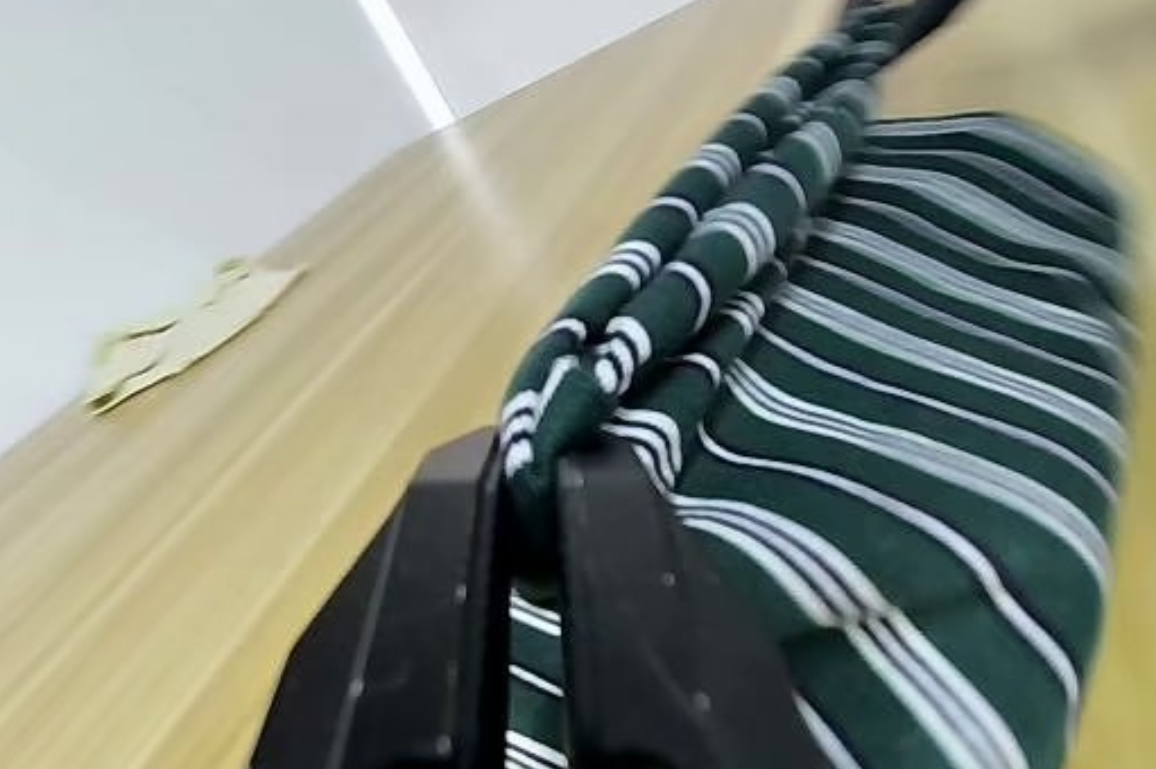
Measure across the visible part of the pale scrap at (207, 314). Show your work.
Actual size ≈ 21.9 cm
Endpoints: (86, 391), (281, 269)
Size in the image = √((281 - 86)² + (391 - 269)²) = 230 px
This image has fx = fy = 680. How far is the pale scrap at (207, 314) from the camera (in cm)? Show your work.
Depth = focal length · actual size / size in the image = 680 · 21.9 / 230 = 64.7 cm
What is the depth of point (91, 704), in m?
0.25
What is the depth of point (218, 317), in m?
0.67
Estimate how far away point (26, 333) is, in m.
0.66
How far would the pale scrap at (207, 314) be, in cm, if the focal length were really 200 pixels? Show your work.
Depth = focal length · actual size / size in the image = 200 · 21.9 / 230 = 19.0 cm
